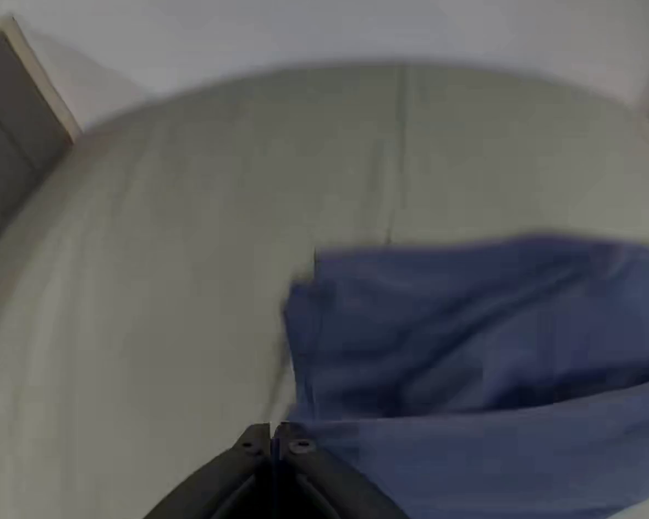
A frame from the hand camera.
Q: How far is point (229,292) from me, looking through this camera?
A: 18.2 cm
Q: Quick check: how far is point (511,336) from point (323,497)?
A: 13.3 cm
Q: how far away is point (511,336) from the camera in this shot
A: 14.8 cm
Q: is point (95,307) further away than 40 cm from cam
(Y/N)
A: N
